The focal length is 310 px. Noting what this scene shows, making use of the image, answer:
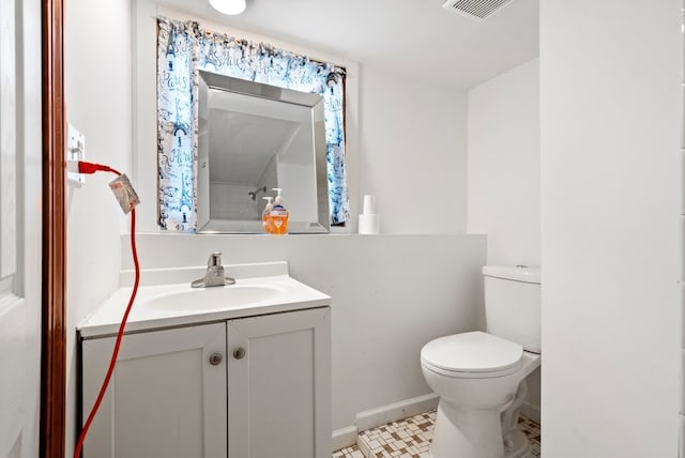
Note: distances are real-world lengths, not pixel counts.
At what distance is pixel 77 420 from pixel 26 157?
0.62 m

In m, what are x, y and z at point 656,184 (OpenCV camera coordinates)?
(0.86, -0.12, 0.86)

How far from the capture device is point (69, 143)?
65cm

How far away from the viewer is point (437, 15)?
1424mm

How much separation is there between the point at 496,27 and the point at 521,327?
1.48 meters

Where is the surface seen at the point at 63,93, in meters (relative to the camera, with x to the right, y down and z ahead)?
(-0.52, -0.25, 0.58)

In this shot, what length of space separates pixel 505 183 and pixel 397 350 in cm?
119

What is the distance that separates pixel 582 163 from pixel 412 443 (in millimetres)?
1439

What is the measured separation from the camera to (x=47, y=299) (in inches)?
20.9

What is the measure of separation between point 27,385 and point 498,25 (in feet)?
6.51

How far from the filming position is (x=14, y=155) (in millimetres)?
419

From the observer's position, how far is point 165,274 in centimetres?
123

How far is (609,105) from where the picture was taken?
96 centimetres

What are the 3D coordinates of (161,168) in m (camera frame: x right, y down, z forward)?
(-0.79, -0.26, 1.37)

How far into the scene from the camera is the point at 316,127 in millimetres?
1677

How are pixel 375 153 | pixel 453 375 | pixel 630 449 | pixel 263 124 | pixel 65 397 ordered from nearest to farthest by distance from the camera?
pixel 65 397 → pixel 630 449 → pixel 453 375 → pixel 263 124 → pixel 375 153

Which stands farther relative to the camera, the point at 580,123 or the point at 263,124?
the point at 263,124

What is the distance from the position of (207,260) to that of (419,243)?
1106 mm

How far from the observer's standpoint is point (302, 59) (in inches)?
64.9

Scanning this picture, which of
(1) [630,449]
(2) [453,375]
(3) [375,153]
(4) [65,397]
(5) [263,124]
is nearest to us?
(4) [65,397]

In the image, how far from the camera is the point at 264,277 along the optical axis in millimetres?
1374

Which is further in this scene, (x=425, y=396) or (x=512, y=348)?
(x=425, y=396)
